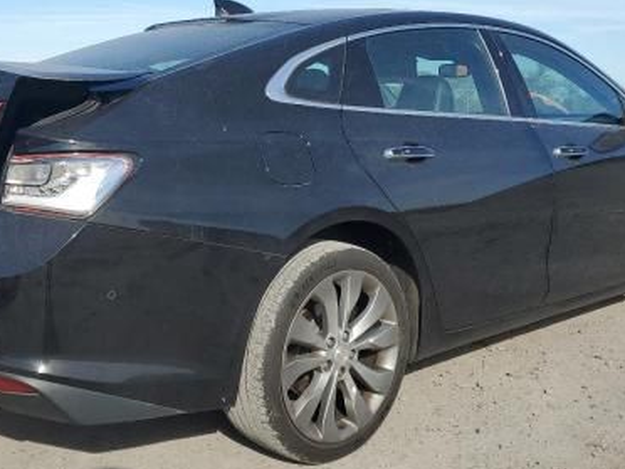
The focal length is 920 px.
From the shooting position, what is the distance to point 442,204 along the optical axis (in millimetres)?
3523

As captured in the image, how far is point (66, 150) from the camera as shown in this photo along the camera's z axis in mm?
2638

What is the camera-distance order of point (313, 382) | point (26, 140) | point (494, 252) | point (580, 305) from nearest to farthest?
point (26, 140), point (313, 382), point (494, 252), point (580, 305)

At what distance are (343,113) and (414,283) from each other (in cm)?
71

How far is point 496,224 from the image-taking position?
3.78m

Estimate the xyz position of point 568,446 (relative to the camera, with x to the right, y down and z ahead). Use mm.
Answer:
(949, 784, 3464)

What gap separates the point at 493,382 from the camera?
4099 millimetres

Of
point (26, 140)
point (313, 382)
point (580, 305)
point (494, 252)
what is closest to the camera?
point (26, 140)

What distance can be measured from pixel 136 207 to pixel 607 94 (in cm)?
305

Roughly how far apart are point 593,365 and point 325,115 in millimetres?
2004

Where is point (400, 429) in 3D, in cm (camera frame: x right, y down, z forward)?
(34, 75, 357)

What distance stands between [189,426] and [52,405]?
38.6 inches

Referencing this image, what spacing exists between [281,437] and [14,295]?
101 centimetres

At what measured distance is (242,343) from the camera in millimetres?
2924

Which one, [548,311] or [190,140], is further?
[548,311]

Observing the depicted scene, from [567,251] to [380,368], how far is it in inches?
51.6

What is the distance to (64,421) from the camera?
106 inches

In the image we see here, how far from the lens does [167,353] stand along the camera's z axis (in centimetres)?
276

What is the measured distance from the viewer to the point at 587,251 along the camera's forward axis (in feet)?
14.3

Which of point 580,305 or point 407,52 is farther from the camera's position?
point 580,305

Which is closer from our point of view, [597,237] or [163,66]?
[163,66]

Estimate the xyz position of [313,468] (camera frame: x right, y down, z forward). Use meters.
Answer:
(0.00, 0.81, 3.22)

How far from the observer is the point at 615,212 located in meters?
4.56
